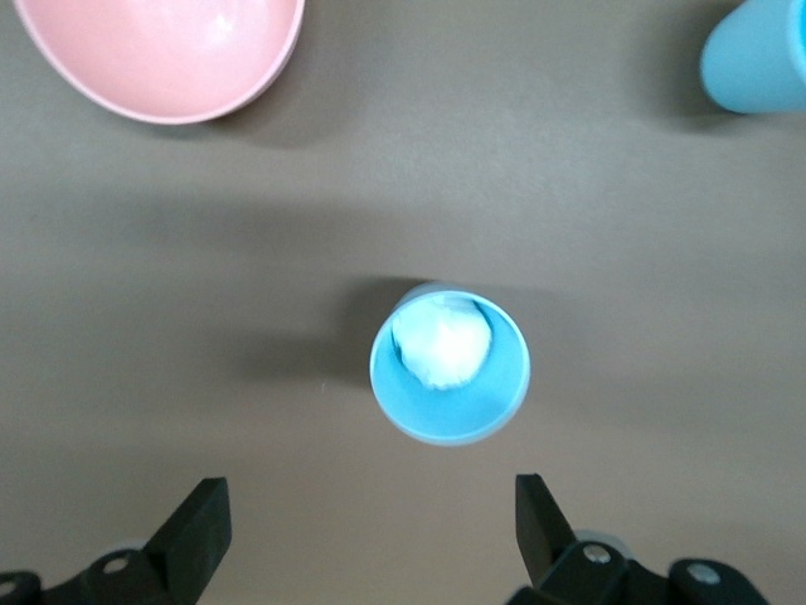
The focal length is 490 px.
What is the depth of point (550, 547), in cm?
11.3
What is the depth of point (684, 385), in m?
0.316
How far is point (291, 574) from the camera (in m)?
0.350
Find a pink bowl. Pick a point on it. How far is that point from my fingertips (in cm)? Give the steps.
Where the fingertips would meet: at (374, 482), depth ≈ 16.4 cm
Pink bowl: at (163, 57), depth ≈ 26.2 cm
Ahead = object depth - fingertip depth = 26.2 - 16.4 = 9.8 cm
Right of the fingertips ≈ -12.1 cm
Down from the fingertips ≈ -19.4 cm
Straight-line distance = √(ahead² + right² + down²) = √(9.8² + (-12.1)² + (-19.4)²) = 24.9 cm
